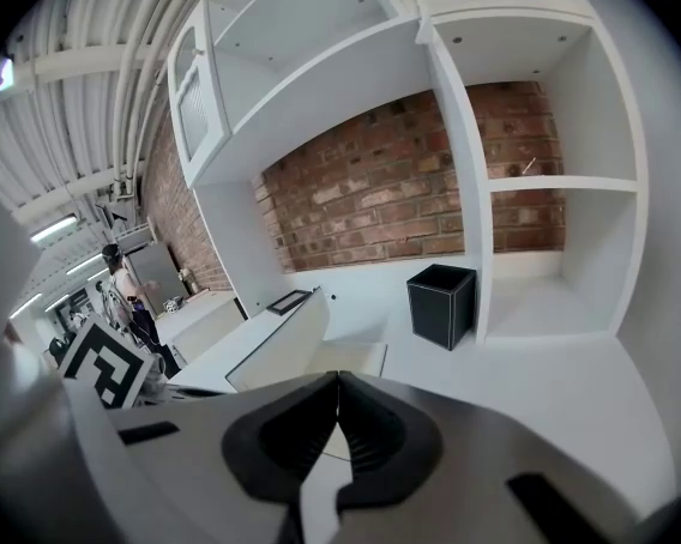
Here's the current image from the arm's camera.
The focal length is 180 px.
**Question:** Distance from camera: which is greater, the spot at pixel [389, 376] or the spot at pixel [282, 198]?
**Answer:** The spot at pixel [282, 198].

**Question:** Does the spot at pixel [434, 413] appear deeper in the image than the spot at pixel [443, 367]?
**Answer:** No.

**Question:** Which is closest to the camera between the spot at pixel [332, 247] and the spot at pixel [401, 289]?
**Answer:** The spot at pixel [401, 289].

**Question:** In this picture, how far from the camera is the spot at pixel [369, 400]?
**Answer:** 7.0 centimeters.

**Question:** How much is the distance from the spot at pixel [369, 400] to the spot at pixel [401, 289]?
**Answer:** 48.8 centimeters.

